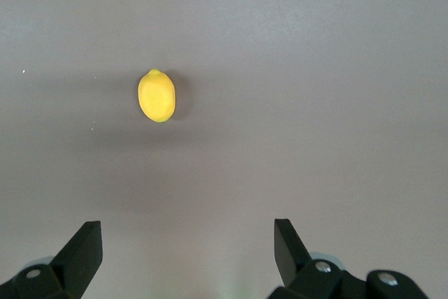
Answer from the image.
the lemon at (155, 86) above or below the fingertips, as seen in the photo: above
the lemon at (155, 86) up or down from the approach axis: up
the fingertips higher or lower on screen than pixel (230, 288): higher
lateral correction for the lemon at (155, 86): left
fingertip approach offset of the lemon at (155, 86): 0.33 m
